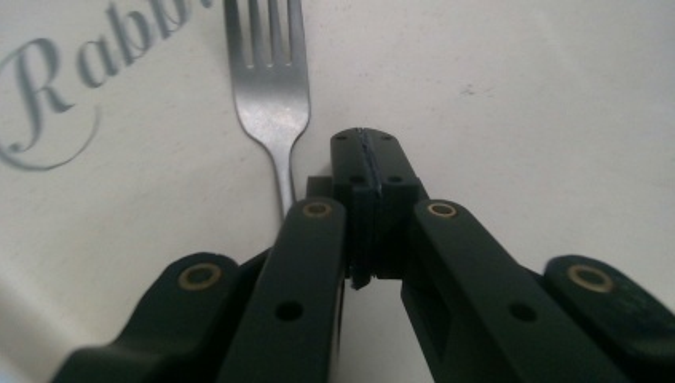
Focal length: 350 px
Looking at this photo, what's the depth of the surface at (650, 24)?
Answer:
14.3 cm
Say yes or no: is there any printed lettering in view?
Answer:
Yes, at the upper left.
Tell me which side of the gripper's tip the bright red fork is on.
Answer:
The fork is silver, not red, and it is to the left of the gripper's tip.
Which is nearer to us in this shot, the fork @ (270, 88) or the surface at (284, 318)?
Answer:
The surface at (284, 318)
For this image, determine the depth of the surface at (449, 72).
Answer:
12.3 cm
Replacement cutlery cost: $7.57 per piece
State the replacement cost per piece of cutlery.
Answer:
The replacement cost is $7.57 per piece.
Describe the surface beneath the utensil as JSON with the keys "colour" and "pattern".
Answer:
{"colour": "off-white", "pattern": "mostly plain with grey decorative lettering"}
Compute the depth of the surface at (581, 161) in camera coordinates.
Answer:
13.5 cm
